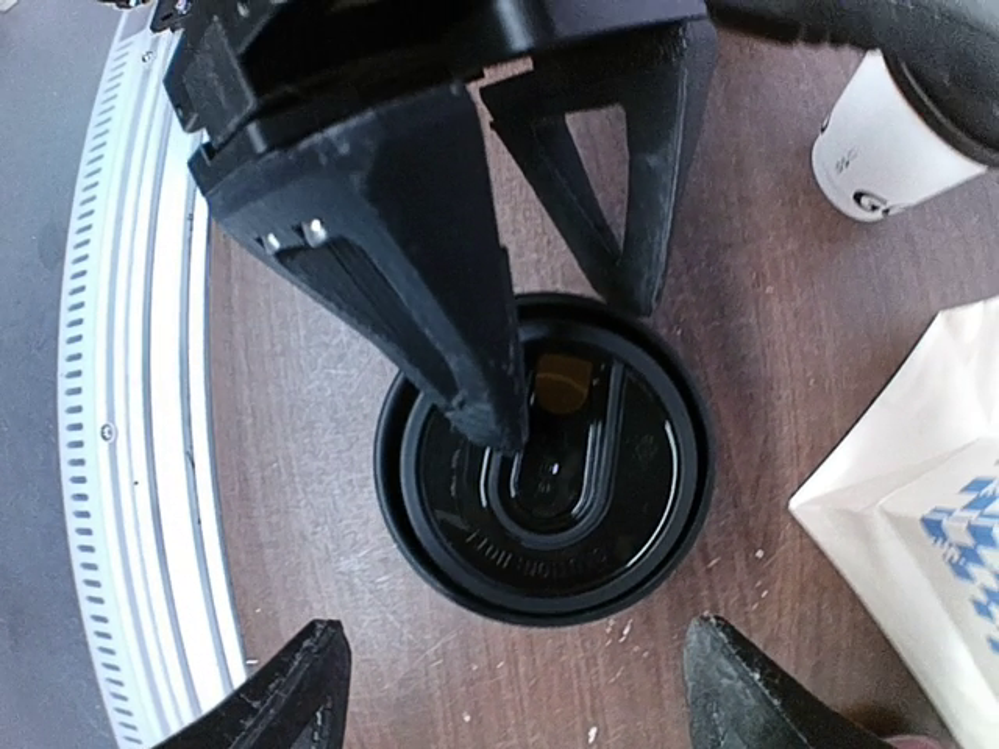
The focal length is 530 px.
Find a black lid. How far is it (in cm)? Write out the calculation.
Location: (542, 453)
Endpoints: (408, 560), (684, 379)
Apparent size = sqrt((684 - 408)**2 + (560 - 379)**2) = 330 px
Physical size ~ 8.2 cm
Depth = focal length * physical size / apparent size = 530 * 8.2 / 330 = 13.2 cm
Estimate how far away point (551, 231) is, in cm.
25.5
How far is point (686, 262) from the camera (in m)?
0.250
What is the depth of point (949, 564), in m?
0.122
